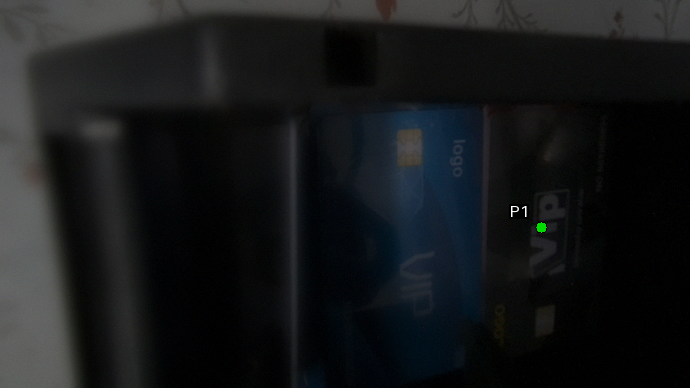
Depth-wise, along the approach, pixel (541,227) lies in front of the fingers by 4 cm.
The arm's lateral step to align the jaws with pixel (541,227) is 6 cm right.
